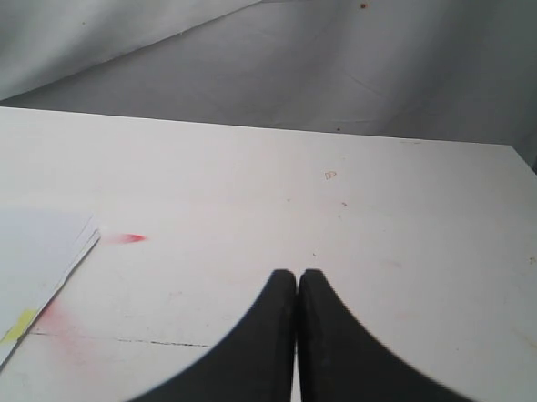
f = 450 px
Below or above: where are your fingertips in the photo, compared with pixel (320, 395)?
above
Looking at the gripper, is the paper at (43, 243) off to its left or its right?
left
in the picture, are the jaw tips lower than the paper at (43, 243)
yes
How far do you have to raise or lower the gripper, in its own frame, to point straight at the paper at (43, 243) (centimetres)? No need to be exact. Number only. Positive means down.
11
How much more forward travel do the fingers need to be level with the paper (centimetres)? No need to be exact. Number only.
28
